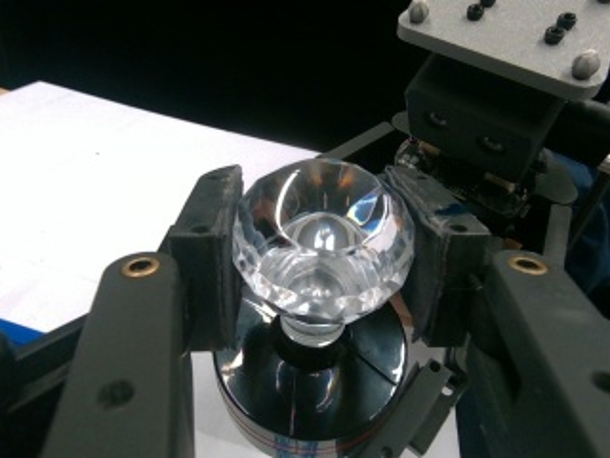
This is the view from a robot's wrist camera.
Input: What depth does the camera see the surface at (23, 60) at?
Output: I'd say 94 centimetres.
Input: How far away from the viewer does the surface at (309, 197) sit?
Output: Around 9 centimetres.
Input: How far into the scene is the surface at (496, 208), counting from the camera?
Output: I'd say 14 centimetres.
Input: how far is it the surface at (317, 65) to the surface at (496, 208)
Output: That's roughly 70 centimetres.
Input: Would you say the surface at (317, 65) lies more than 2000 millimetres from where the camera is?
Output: nope
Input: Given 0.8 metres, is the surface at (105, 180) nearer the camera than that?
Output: yep
